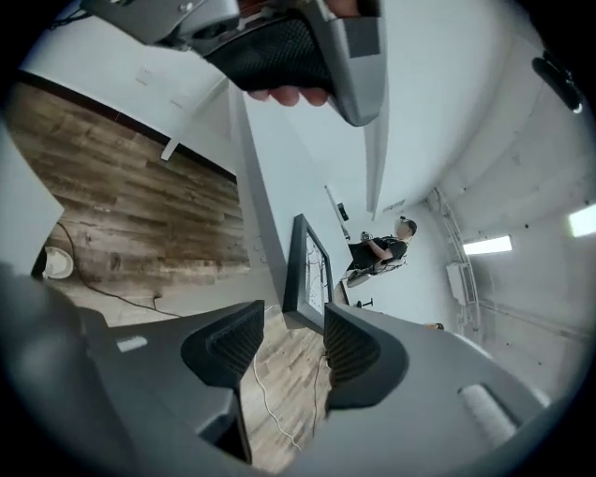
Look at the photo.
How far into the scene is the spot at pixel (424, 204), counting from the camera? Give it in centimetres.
293.3 cm
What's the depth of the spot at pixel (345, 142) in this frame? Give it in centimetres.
111.5 cm
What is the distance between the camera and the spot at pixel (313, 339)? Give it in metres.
1.416 m
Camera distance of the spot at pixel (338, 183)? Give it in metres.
1.709 m
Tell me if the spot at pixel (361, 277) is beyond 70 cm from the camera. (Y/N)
Y
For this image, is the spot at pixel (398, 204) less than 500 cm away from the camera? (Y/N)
Y
